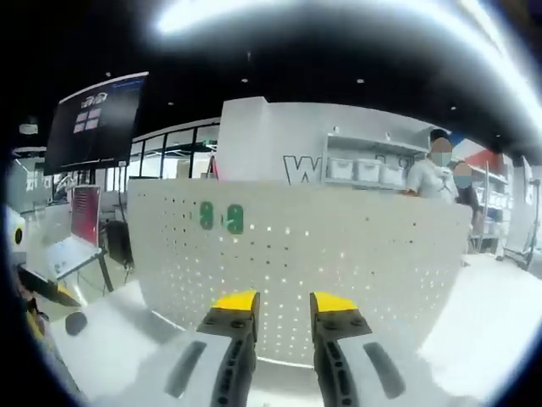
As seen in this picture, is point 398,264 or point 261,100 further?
point 261,100

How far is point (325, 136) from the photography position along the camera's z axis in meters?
1.992

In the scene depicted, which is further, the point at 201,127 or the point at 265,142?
the point at 201,127

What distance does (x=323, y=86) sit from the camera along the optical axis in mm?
2119

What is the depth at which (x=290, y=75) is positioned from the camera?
1968 millimetres

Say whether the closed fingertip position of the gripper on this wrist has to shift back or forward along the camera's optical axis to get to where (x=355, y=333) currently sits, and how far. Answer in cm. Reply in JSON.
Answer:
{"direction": "back", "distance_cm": 7.2}

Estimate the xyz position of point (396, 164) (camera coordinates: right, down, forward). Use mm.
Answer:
(1790, -677, 2344)

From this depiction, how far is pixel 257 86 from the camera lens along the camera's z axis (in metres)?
2.253

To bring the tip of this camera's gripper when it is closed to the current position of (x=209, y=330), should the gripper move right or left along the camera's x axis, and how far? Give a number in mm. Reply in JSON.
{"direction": "left", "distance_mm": 41}

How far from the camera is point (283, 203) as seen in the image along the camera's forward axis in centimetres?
23.7

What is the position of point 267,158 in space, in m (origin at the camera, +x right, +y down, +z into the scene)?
(-0.244, -0.798, 2.784)

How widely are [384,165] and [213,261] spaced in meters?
2.175

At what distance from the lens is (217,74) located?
1902 millimetres

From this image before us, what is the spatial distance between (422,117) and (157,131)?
19.988ft

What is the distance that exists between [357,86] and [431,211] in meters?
2.618

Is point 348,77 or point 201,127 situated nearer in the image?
point 348,77

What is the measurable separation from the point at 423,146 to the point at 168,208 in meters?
3.057

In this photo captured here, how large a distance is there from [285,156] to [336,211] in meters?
2.642

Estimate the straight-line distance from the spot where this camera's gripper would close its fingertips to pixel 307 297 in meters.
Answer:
0.145

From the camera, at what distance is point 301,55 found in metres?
1.544

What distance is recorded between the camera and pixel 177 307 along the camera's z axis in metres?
0.313

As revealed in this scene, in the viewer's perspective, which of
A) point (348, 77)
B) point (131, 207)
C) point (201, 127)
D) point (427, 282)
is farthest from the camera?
point (201, 127)

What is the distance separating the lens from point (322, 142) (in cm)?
260.8

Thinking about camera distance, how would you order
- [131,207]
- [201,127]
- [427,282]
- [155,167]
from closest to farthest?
[427,282], [131,207], [201,127], [155,167]

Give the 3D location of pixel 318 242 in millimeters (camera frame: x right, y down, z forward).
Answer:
(49, 45, 234)

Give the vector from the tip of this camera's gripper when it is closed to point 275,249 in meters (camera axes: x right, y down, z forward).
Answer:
(-0.021, 0.003, 0.119)

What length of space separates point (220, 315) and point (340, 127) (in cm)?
294.2
